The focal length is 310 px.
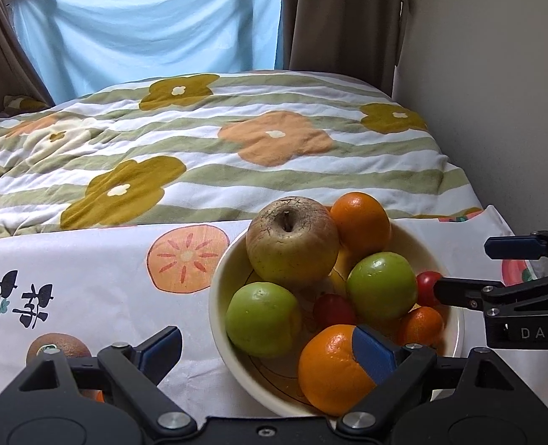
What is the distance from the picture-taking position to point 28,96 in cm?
114.4

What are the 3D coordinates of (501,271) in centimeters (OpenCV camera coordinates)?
(25.2, 4.6, 27.5)

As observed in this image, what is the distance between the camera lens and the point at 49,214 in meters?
0.596

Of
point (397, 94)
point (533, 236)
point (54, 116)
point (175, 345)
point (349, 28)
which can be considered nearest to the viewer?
point (175, 345)

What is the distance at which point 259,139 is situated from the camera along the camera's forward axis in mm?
776

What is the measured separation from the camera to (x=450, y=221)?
33.9 cm

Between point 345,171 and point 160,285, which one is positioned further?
point 345,171

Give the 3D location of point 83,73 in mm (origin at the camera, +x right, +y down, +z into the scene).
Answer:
(-928, -776, 1218)

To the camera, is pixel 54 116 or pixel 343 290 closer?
pixel 343 290

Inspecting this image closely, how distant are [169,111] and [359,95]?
2.146 ft

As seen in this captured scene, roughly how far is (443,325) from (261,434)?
196 millimetres

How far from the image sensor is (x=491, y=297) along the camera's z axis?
13.3cm

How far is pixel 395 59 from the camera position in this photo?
1176 mm

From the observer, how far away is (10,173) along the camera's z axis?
2.376 ft

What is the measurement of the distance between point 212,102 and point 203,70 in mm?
569

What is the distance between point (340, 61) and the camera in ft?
4.141

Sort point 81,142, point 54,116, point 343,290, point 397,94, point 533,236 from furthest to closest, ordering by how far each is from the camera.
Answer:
point 397,94 → point 54,116 → point 81,142 → point 343,290 → point 533,236

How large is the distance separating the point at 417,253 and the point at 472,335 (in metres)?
0.094

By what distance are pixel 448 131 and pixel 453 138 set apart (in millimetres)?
34

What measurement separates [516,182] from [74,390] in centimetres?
96.6

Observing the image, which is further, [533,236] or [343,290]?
[343,290]

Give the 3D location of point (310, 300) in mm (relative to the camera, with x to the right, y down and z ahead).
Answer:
(28, 59, 230)

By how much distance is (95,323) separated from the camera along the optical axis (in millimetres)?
230
